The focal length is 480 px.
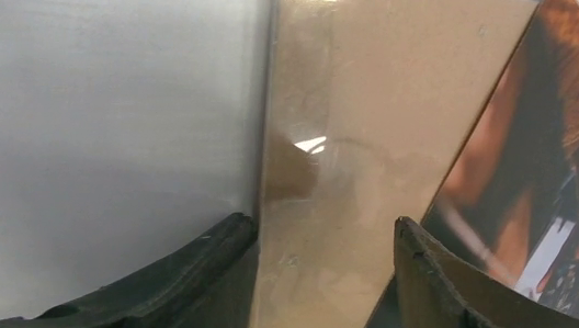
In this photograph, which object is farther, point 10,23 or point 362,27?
point 362,27

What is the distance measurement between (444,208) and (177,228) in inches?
4.48

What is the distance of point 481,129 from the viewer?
7.39 inches

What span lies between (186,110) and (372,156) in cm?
6.9

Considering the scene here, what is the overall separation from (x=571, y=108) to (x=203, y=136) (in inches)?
7.42

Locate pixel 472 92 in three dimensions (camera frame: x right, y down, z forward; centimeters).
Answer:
(7.1, -2.8, 17.8)

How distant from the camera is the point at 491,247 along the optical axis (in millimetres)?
230

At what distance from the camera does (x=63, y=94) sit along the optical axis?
10.7 centimetres

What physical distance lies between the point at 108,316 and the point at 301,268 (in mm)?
99

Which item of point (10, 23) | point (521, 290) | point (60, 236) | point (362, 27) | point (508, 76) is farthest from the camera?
point (521, 290)

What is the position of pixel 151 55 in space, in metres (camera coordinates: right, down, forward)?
(-0.031, -0.025, 0.113)

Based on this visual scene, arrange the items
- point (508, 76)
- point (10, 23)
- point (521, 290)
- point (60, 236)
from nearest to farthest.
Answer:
1. point (10, 23)
2. point (60, 236)
3. point (508, 76)
4. point (521, 290)

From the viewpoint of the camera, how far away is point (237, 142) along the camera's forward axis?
134 millimetres

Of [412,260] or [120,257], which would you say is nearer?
[412,260]

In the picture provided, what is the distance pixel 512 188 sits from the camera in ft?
0.722

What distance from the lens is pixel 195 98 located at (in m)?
0.123

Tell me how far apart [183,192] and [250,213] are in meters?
0.023

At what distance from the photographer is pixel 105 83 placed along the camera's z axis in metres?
0.111

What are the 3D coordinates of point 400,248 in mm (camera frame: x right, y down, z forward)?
(30, 22, 124)

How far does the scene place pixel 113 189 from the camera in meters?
0.121

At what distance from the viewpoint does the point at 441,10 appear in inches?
6.07

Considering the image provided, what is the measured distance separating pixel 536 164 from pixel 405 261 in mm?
147
